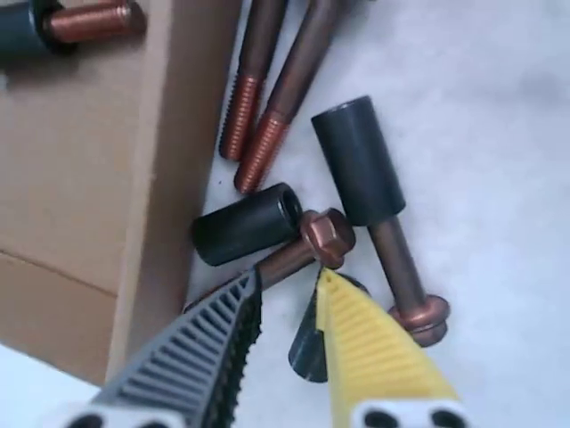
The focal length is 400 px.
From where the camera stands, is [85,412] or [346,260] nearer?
[85,412]

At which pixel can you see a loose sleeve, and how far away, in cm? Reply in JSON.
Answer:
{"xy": [245, 225], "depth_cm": 13.6}

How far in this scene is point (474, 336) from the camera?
14.5cm

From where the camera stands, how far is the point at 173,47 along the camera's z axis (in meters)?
0.10

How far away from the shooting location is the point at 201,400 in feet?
0.26

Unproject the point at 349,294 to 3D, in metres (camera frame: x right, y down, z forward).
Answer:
(0.018, 0.023, 0.115)

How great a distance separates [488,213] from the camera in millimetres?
133

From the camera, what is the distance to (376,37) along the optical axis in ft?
0.41

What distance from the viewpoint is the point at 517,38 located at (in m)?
0.12

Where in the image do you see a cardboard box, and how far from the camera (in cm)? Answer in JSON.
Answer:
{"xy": [165, 152], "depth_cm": 11.1}

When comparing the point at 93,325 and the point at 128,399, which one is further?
the point at 93,325

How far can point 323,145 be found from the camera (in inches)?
5.04

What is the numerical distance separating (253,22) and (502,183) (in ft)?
0.31

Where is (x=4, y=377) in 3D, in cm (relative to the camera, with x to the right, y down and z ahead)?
(-14.3, 8.3, 20.5)

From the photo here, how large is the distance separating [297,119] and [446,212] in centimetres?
5.9

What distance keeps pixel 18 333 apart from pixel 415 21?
0.16 m

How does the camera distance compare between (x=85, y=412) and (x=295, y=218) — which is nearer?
(x=85, y=412)

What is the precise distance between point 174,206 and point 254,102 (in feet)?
0.14

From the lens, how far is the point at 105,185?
15.5 cm

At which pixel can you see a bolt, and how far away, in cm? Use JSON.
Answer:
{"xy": [324, 238], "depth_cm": 12.8}
